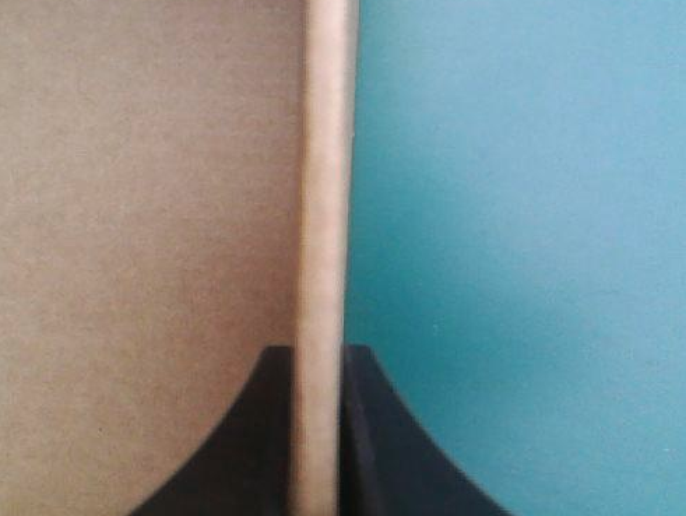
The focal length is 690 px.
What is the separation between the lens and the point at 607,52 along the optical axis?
0.507 ft

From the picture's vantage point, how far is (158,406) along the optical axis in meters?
0.17

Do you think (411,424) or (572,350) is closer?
(411,424)

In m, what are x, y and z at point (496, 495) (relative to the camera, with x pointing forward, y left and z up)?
(0.171, -0.036, -0.056)

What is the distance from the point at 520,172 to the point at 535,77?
22 mm

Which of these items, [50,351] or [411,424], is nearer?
[411,424]

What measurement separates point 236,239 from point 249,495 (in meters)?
0.09

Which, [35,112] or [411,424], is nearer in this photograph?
[411,424]

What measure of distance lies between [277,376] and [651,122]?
0.10m

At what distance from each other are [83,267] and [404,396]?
84 mm

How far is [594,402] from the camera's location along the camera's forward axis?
0.17 m

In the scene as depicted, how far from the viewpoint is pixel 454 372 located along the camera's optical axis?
16.7 cm

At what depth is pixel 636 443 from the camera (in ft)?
0.55

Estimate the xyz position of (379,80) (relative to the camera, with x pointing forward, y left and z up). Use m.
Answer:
(0.159, -0.008, 0.041)

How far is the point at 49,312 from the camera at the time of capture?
6.62 inches

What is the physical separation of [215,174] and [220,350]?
42 mm

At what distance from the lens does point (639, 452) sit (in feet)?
0.55

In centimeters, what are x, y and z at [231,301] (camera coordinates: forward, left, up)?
(16.5, 2.7, -1.0)

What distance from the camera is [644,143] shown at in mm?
157

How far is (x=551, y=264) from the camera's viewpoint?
0.16 metres

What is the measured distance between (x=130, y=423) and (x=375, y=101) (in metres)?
0.10
